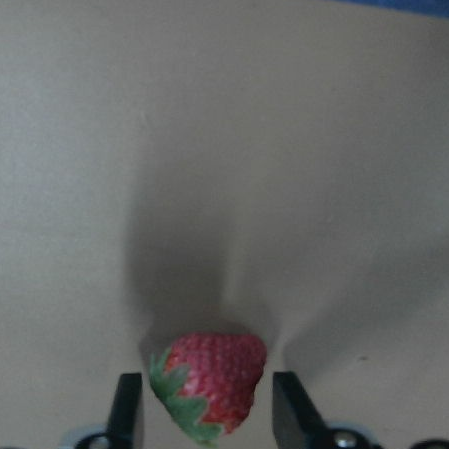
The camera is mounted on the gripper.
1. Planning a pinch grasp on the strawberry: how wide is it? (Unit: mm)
roughly 36 millimeters
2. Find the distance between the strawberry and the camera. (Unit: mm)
roughly 129 millimeters
